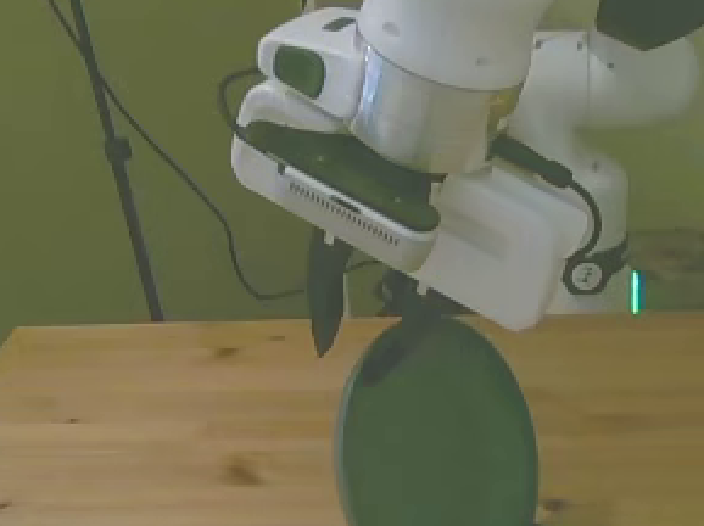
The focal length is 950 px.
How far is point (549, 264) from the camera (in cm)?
49.0
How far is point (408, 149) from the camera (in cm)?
46.1
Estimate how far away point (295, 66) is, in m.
0.475
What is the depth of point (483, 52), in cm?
43.2
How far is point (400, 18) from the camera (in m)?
0.428
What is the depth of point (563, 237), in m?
0.491
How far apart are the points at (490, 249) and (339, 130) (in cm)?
10.0
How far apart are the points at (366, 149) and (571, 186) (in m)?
0.106
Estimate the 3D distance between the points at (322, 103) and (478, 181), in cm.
8.7
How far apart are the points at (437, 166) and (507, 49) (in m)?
0.065
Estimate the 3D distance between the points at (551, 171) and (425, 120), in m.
0.070
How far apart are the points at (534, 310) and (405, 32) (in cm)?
15.8
